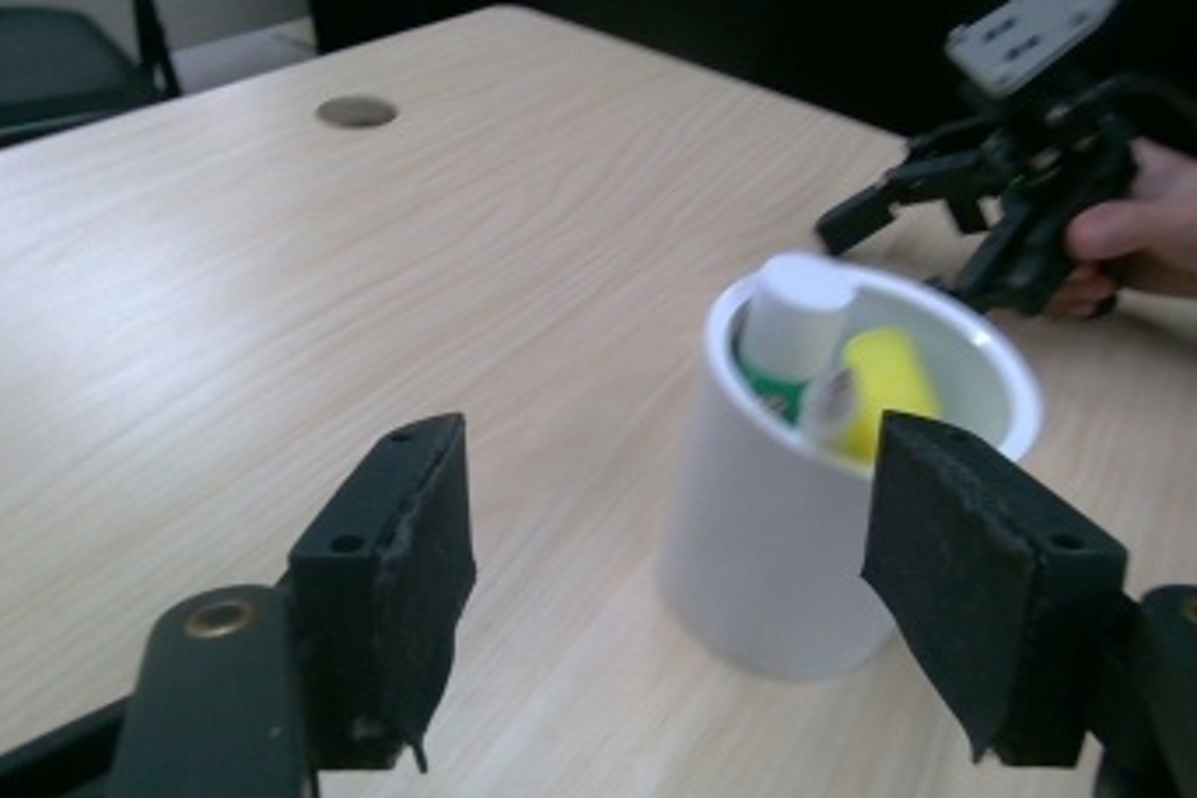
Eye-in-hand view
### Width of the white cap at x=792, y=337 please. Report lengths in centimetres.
It measures about 2.4 centimetres.

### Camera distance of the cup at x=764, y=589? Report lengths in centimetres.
It's 20.7 centimetres away.

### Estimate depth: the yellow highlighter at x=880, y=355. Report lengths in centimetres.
Somewhere near 21.1 centimetres.

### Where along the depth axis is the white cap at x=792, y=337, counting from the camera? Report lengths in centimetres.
Roughly 20.0 centimetres.

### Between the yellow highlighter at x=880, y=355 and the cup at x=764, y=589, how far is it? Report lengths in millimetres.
Around 72 millimetres, point to point.

